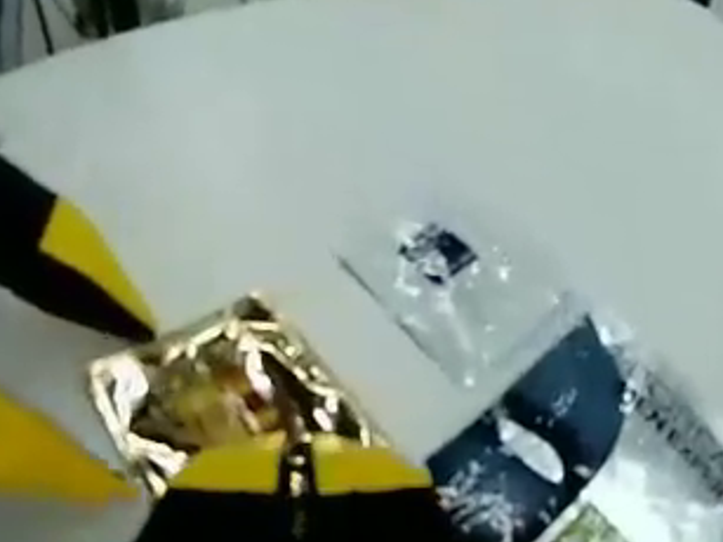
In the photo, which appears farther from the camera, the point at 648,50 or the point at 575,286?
the point at 648,50

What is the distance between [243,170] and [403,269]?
80 millimetres

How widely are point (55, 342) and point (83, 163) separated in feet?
0.304

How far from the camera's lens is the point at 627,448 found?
13.4 centimetres

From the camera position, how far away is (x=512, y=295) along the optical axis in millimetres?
175

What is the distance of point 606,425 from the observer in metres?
0.139

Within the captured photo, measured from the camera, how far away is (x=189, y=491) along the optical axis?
8.6cm

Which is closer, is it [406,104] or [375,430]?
[375,430]

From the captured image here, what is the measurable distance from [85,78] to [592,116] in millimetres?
304

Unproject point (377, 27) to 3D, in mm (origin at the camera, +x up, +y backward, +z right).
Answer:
(166, -309, 15)

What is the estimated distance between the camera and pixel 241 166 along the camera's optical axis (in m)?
0.200

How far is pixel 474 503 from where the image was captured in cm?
12.2

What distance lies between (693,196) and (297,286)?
22.7cm

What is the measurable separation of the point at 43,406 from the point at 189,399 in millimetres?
46

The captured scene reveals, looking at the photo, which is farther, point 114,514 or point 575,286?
point 575,286

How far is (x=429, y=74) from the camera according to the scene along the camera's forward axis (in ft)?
0.896

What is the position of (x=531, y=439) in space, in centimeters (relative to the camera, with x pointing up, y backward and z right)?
(-5.0, -13.5, 5.1)

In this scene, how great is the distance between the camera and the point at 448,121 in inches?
9.54

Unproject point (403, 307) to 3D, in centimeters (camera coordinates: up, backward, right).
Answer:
(-1.2, -16.6, 1.4)

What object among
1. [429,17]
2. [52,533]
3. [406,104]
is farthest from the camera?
[429,17]

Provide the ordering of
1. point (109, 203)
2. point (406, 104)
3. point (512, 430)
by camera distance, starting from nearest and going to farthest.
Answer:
point (512, 430), point (109, 203), point (406, 104)

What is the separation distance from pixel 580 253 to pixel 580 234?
12mm

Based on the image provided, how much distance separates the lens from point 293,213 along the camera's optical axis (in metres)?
0.187
